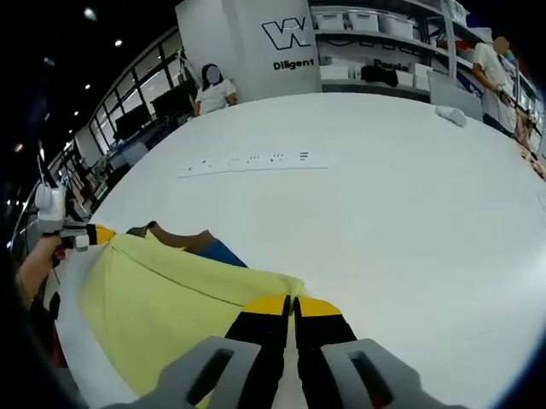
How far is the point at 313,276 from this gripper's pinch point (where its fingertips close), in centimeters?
1.8

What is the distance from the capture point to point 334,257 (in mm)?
147

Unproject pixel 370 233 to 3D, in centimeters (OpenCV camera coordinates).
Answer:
(8.2, 1.7, 15.5)

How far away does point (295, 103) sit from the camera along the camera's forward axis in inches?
21.09

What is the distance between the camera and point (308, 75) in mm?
1744

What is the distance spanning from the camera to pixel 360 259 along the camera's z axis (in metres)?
0.140

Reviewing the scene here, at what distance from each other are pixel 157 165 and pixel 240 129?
10.38 inches

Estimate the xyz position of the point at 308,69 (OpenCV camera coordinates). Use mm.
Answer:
(311, -1801, 1684)

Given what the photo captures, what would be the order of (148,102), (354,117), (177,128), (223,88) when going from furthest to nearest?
(148,102) → (177,128) → (223,88) → (354,117)

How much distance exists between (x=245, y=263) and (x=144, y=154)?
2.142m

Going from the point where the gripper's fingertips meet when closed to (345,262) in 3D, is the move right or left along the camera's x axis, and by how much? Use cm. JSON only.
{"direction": "right", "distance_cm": 4.1}

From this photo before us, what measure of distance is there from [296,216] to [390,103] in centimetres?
59.6

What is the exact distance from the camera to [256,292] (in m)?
0.129

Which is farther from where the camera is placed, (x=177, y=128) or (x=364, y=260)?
(x=177, y=128)

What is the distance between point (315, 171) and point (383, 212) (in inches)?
4.21

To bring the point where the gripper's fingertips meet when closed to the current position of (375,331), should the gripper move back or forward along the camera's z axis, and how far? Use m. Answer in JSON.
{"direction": "back", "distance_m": 0.031}

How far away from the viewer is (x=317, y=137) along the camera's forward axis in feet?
1.013

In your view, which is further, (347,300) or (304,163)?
(304,163)

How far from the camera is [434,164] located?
20.6 centimetres

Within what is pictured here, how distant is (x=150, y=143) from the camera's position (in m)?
1.499

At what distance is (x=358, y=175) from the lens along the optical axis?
0.705 feet

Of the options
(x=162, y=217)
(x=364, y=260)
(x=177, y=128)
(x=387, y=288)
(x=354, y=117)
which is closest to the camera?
(x=387, y=288)

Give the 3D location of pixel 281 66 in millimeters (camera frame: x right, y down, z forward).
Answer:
(-17, -1859, 1705)

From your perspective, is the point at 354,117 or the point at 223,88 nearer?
the point at 354,117

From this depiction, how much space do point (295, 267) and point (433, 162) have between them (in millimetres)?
277

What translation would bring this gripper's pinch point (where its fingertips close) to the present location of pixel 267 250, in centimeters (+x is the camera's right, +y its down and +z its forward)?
(-2.6, -2.2, 3.7)

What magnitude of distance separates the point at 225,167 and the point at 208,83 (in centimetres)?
202.9
